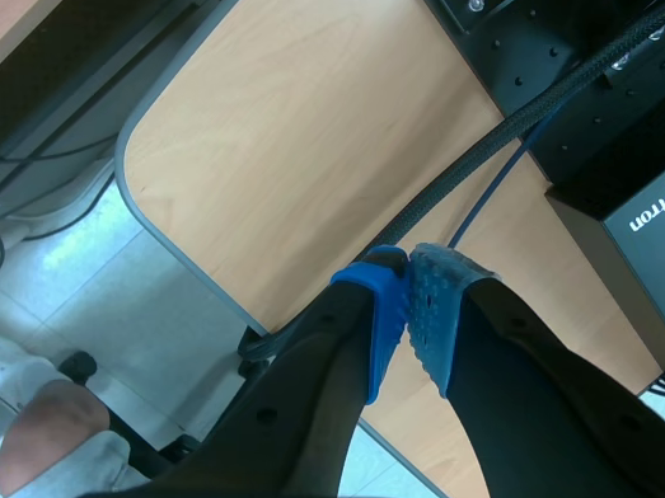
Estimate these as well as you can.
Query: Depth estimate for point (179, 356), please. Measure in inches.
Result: 47.1
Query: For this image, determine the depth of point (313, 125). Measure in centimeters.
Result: 34.0
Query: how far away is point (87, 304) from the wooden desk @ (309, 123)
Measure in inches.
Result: 38.4
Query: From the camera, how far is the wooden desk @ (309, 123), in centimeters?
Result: 33.9
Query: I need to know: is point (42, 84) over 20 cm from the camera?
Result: Yep.
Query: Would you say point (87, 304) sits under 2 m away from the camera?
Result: Yep.
